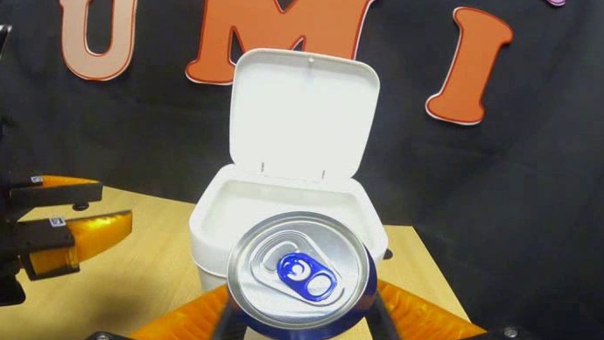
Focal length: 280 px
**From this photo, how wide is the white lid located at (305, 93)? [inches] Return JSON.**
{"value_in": 7.3}

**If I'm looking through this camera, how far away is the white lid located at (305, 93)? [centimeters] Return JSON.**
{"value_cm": 34.0}

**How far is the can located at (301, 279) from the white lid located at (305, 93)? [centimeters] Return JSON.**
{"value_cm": 27.9}

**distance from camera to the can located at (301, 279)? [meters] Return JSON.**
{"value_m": 0.108}

